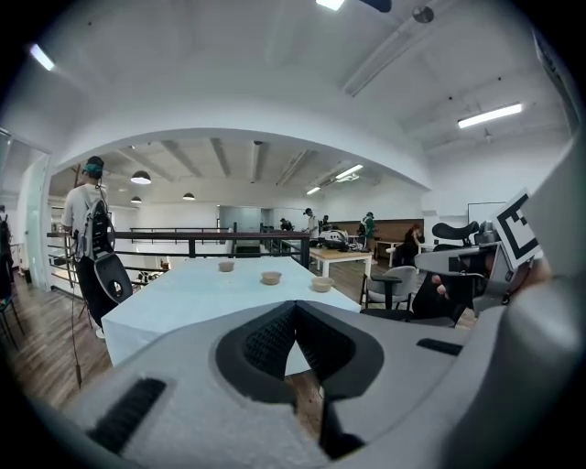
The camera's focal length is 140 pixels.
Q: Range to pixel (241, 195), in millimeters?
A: roughly 5701 millimeters
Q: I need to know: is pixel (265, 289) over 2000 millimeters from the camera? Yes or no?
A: no
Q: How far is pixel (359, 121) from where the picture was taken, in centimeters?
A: roughly 178.9 centimeters
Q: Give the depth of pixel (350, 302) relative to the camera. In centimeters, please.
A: roughly 52.8 centimeters
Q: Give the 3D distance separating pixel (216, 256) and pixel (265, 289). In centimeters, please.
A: roughly 95.4 centimeters
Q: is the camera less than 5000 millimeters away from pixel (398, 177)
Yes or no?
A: yes
